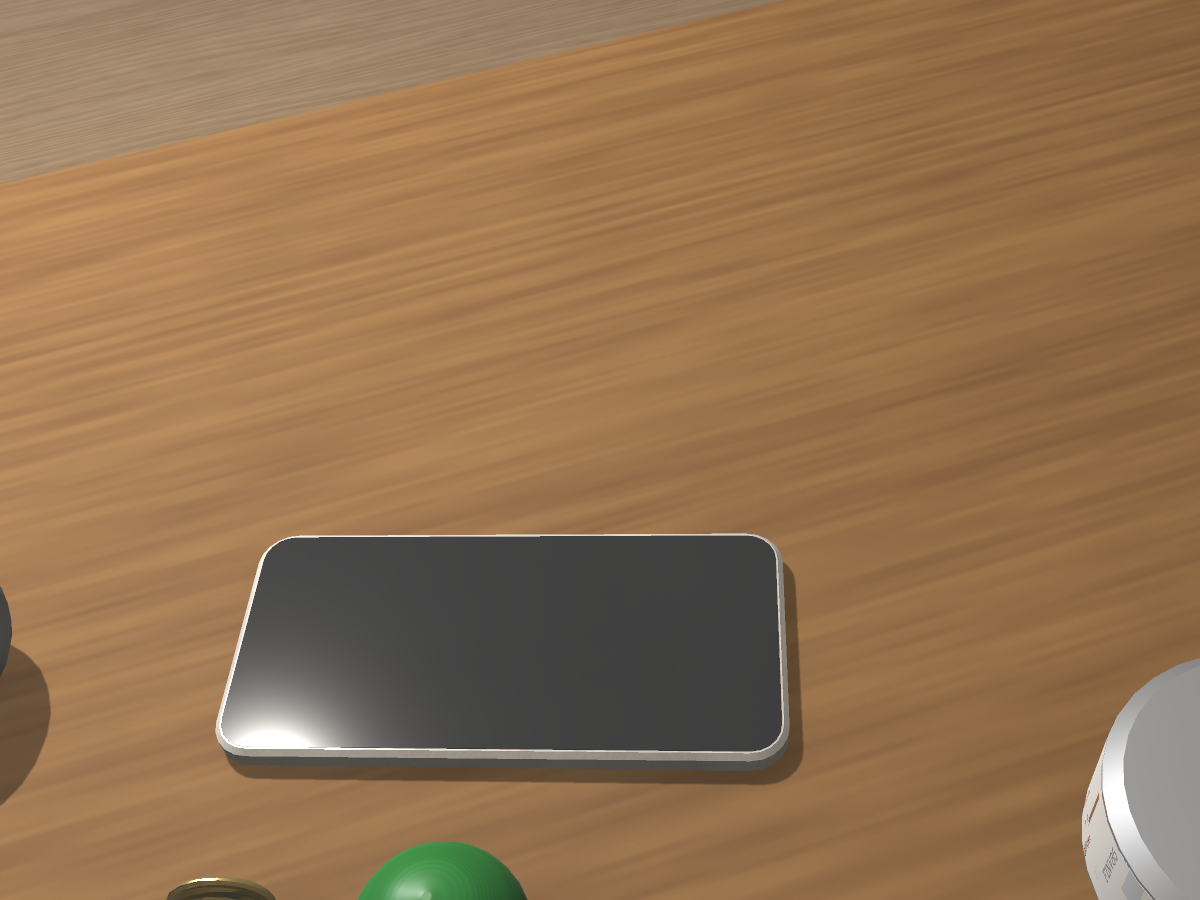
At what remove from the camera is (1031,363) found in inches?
18.32

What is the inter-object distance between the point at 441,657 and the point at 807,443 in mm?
138

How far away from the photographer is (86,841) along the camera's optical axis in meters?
0.374

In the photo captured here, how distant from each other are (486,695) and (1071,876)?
157 millimetres

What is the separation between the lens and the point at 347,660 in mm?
397

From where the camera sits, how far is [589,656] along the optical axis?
39.1 cm

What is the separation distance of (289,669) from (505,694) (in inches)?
2.47

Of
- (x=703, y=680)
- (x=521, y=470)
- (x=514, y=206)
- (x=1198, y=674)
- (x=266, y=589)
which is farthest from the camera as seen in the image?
(x=514, y=206)

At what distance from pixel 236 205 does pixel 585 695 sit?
276 mm

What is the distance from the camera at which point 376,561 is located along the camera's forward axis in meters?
0.420

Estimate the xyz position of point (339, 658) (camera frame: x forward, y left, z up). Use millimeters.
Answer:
(397, 74, -59)

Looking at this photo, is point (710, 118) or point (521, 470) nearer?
point (521, 470)

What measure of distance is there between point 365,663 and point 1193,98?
1.295 ft

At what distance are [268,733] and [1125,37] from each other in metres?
0.447

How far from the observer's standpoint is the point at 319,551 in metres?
0.424

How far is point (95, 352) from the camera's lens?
19.82 inches

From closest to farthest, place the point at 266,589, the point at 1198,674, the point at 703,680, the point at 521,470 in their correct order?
the point at 1198,674 → the point at 703,680 → the point at 266,589 → the point at 521,470

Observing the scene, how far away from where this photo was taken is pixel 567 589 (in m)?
0.407

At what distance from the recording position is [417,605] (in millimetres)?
408

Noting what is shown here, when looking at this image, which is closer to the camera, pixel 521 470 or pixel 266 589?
pixel 266 589

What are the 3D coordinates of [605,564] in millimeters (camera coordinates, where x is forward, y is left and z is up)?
(412, -2, -34)

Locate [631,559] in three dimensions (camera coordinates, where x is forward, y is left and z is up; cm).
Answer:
(41.3, -0.9, -3.2)

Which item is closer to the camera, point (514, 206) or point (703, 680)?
point (703, 680)
